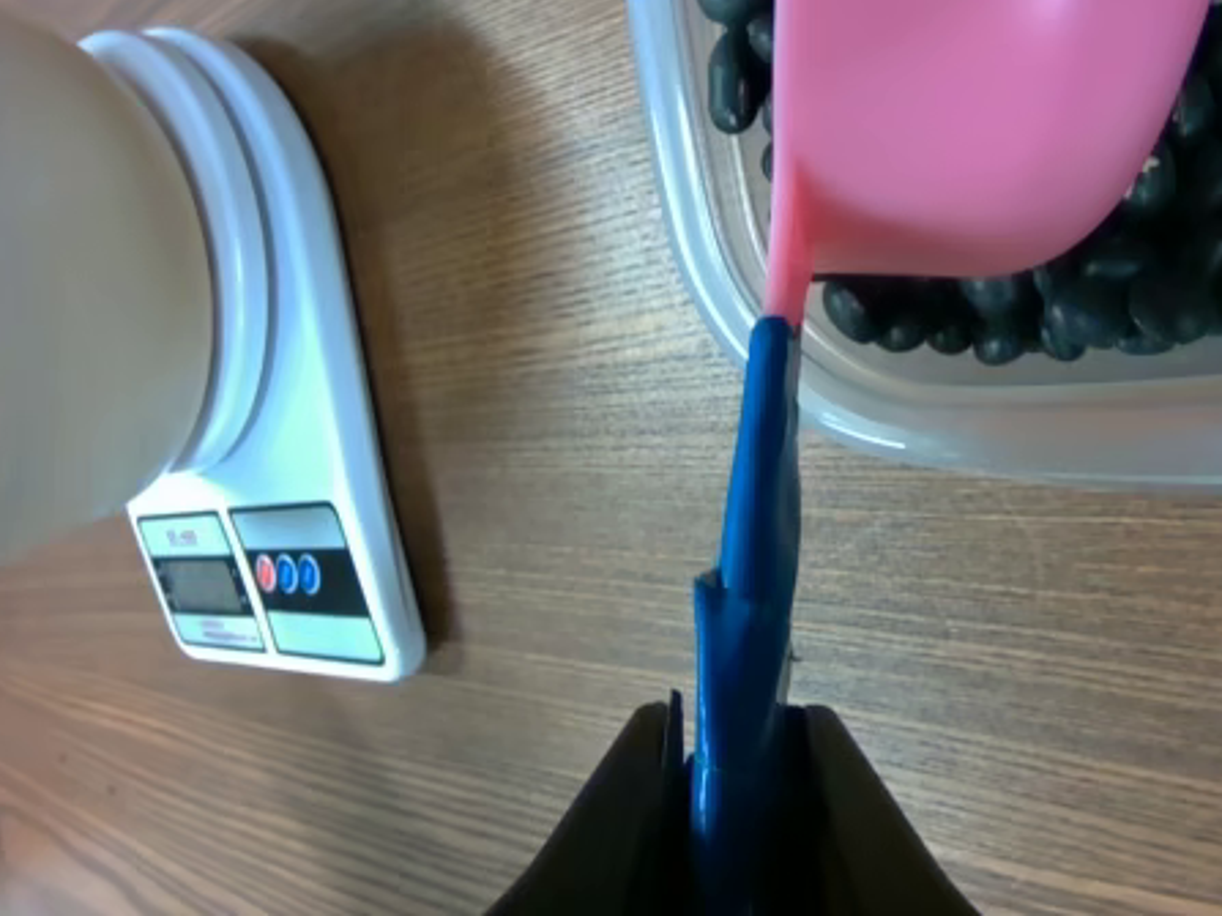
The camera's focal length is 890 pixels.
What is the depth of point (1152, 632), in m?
0.167
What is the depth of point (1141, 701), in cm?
17.0
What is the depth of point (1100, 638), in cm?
17.2
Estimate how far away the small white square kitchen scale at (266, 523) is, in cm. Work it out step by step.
True size ≈ 21.0 cm
Opposite edges: (161, 32), (296, 668)
Size in the image = √((296 - 161)² + (668 - 32)²) = 650 px
Distance from the camera = focal length × true size / size in the image = 890 × 21.0 / 650 = 28.8 cm
